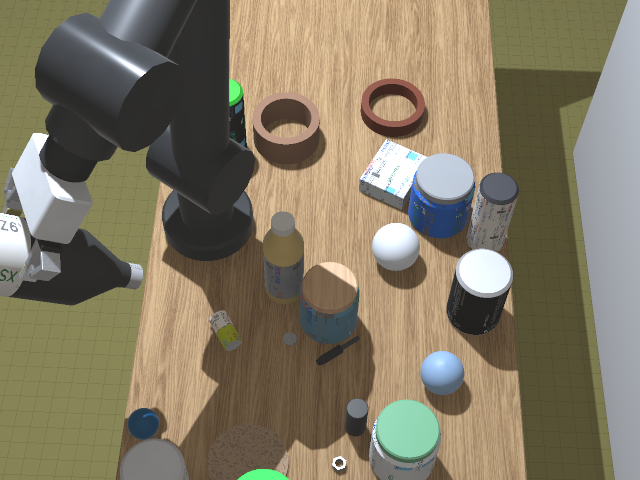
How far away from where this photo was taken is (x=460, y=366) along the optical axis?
4.294 feet

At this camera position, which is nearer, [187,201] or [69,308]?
[187,201]

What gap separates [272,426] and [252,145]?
0.46 metres

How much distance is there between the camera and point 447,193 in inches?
54.95

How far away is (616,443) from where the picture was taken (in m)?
2.09

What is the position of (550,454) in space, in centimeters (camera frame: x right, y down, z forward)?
(47.8, 44.5, 211.7)

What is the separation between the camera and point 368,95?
1587 millimetres

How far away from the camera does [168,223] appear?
1.44 meters

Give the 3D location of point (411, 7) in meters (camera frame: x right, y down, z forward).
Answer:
(0.155, -0.394, 1.728)

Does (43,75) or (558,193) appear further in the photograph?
(558,193)

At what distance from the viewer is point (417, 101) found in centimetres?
158.2

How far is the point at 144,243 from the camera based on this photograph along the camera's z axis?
2.38 meters

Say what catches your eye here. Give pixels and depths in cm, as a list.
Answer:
- box [391, 174]: 149.6 cm
- can [492, 212]: 136.5 cm

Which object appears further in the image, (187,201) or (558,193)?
(558,193)

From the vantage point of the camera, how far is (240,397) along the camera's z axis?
1.33 metres

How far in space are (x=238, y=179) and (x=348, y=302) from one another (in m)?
0.22

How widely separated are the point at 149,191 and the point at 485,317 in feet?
4.29

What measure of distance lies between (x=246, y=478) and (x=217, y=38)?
0.49 metres
